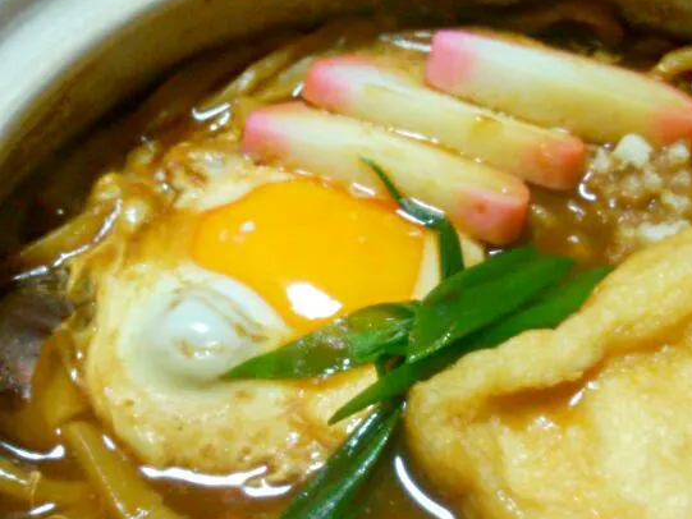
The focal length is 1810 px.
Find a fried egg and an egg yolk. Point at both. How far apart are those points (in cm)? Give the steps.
Fried egg: pixel (239, 309), depth ≈ 31.9 cm
Egg yolk: pixel (312, 247), depth ≈ 32.5 cm
Difference across the image ≈ 1.7 cm
Depth difference = 32.5 − 31.9 = 0.6 cm
Distance = √(difference across the image² + depth difference²) = √(1.7² + 0.6²) = 1.8 cm
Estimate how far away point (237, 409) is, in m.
0.308
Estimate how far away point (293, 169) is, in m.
0.337
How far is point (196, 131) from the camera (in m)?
0.344
